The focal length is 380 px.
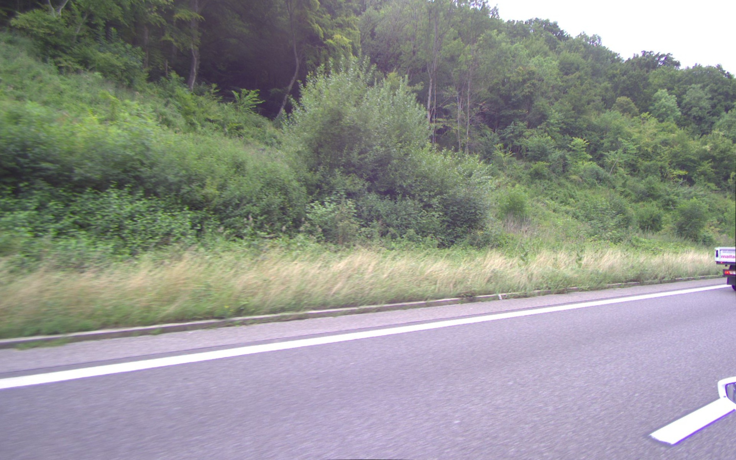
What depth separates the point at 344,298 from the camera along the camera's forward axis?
720 centimetres

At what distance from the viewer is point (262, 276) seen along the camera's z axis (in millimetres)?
7155

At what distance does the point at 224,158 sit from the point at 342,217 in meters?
4.07

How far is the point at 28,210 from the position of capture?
7.50m

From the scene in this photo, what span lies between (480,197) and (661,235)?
17084 mm

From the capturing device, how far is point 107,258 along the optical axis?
7279mm

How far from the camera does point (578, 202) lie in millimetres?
54959

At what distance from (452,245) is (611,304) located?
5571 millimetres

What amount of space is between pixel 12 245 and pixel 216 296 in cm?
394

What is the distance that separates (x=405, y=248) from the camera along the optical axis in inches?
453

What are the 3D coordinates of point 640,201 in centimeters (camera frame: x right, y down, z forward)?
(4186, -471, 5862)

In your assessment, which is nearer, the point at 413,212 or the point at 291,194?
the point at 291,194

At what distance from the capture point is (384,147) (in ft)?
52.8

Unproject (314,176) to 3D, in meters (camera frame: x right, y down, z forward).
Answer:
(-2.07, -1.99, 13.98)

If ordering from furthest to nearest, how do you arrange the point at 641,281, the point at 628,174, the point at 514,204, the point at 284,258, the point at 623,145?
the point at 623,145, the point at 628,174, the point at 514,204, the point at 641,281, the point at 284,258

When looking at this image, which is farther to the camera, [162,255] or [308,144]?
[308,144]

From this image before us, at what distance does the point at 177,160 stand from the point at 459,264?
794 cm

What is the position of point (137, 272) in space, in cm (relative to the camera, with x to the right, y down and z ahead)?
(-396, 64, 641)

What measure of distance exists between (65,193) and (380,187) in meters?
9.92

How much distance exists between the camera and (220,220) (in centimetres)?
1042

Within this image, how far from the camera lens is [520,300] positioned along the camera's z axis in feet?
28.9

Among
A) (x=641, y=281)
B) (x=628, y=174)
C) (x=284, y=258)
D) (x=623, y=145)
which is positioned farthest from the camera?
(x=623, y=145)

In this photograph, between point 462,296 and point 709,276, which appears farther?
point 709,276
